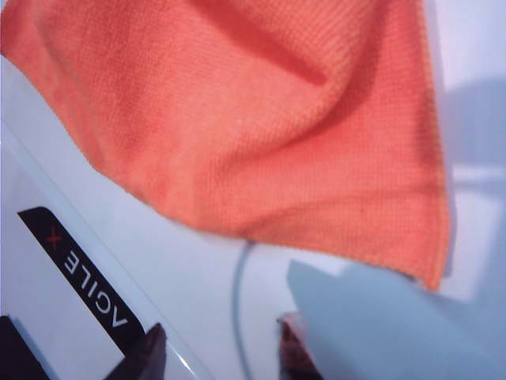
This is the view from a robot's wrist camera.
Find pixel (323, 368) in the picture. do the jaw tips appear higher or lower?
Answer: Higher.
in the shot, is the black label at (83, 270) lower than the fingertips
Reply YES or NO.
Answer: NO.
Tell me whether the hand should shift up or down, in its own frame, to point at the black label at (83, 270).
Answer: Down.
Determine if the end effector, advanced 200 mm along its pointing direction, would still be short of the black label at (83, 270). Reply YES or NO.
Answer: NO.
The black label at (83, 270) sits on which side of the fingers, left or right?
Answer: left
